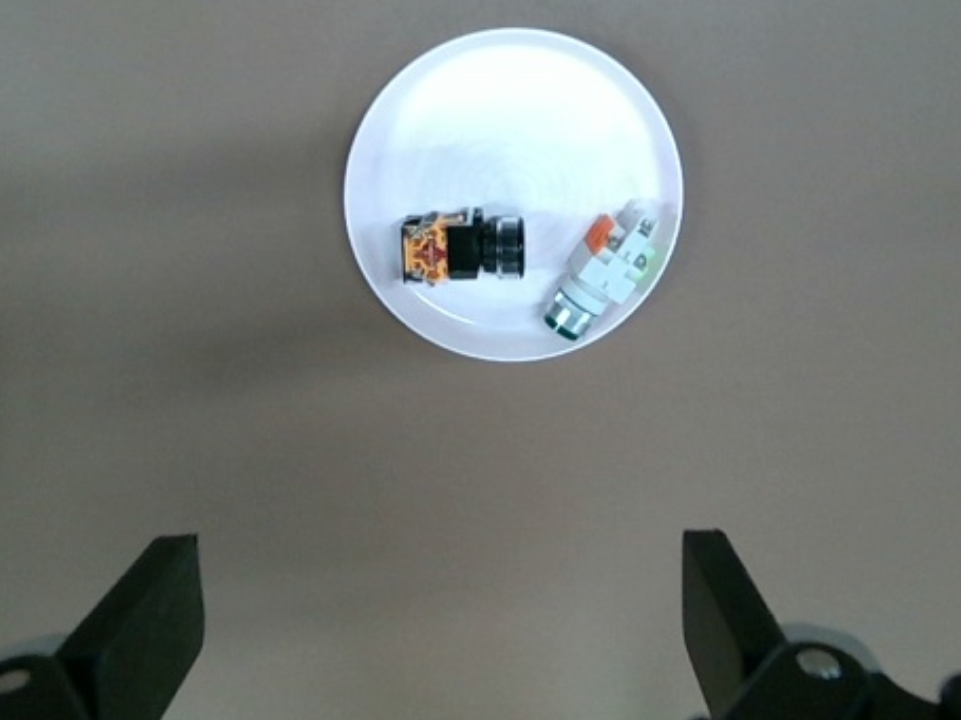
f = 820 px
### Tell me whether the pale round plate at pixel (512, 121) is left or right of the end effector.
right

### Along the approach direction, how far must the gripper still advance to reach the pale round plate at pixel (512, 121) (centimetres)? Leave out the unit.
29.9

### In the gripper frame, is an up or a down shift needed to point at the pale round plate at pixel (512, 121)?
up

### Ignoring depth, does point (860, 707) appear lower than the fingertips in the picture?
yes

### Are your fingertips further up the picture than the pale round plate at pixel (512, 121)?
no

